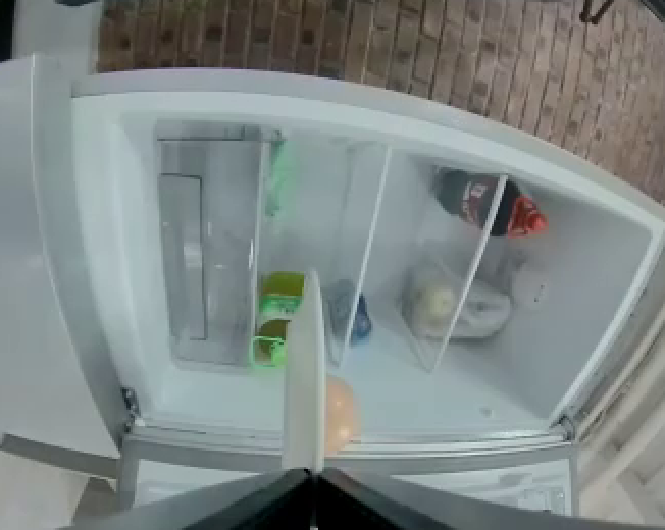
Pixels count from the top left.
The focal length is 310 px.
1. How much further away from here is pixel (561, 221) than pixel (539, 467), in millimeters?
approx. 149 millimetres
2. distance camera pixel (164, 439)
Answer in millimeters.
approx. 346 millimetres
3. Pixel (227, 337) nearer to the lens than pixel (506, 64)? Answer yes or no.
yes
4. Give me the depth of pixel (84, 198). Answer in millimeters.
approx. 269 millimetres
